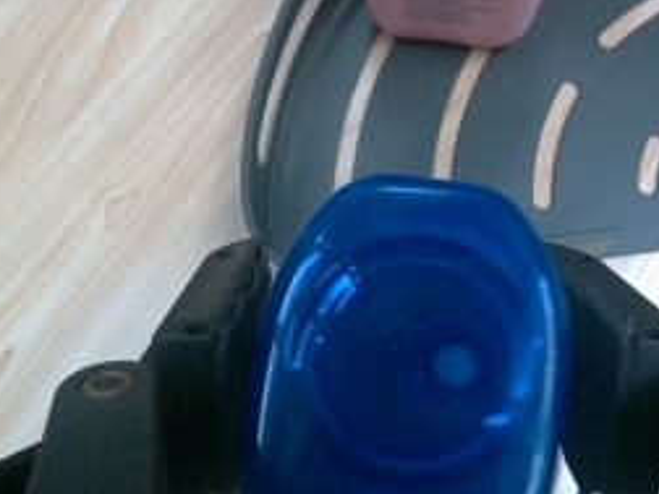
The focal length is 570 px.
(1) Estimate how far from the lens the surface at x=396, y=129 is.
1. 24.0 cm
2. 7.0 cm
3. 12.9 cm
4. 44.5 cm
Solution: 1
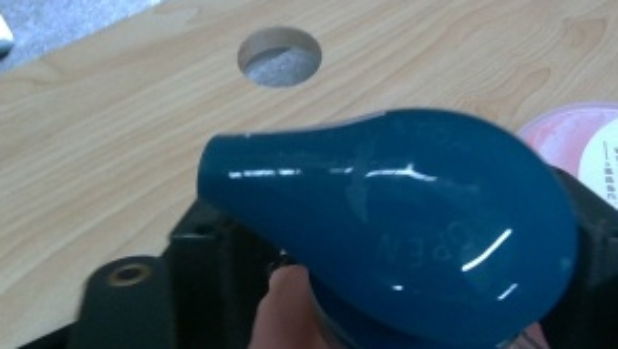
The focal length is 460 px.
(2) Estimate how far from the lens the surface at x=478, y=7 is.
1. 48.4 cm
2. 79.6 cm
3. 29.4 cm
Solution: 3
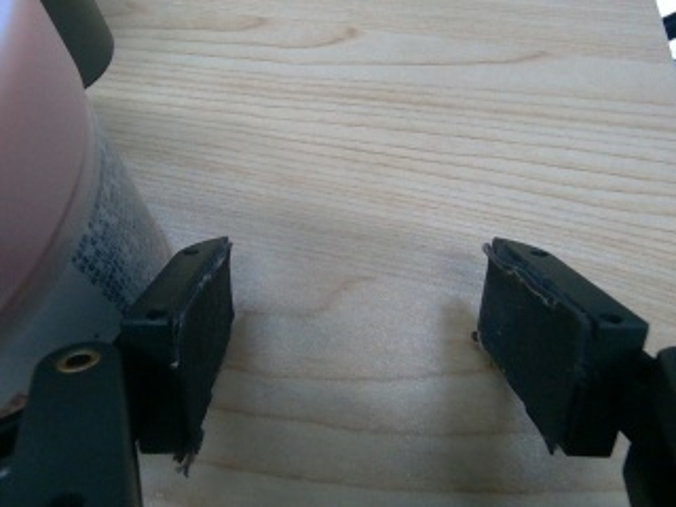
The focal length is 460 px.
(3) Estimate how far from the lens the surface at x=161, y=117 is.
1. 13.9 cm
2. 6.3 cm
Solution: 1
